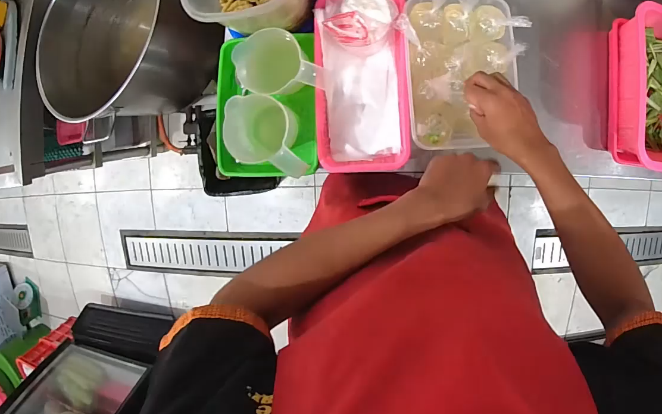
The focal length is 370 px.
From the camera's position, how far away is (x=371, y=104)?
56.6 centimetres

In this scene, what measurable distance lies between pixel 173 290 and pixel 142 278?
0.229 metres

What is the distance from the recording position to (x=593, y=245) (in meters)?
0.332

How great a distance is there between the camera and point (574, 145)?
0.549 meters

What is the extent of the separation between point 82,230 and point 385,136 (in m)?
2.043

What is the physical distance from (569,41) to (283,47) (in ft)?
1.668

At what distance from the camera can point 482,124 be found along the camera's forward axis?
0.433 m

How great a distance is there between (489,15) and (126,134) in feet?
4.741

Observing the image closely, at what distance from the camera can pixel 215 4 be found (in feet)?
1.602

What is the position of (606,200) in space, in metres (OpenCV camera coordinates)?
(1.259, -0.036, 1.344)

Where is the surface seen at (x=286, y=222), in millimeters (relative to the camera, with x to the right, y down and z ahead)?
(-198, 67, 1596)

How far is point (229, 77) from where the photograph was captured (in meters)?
0.580

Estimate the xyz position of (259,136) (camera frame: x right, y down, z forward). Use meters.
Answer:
(-0.124, -0.118, 0.606)

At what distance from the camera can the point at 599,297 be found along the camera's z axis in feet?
1.099

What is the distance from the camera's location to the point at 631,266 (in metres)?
0.315

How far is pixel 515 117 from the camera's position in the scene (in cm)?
39.9

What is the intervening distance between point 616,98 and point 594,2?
0.206 metres
